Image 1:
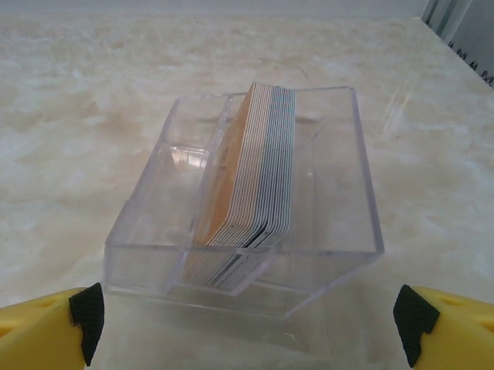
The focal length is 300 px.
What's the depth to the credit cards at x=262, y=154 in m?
roughly 0.118 m
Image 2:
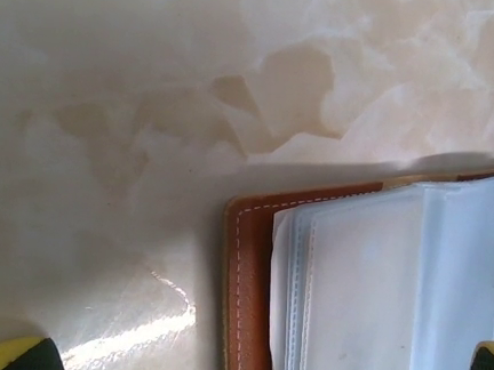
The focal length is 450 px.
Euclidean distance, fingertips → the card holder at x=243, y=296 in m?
roughly 0.022 m
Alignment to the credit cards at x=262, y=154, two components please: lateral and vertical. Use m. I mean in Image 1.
right: 0.006 m; up: 0.033 m
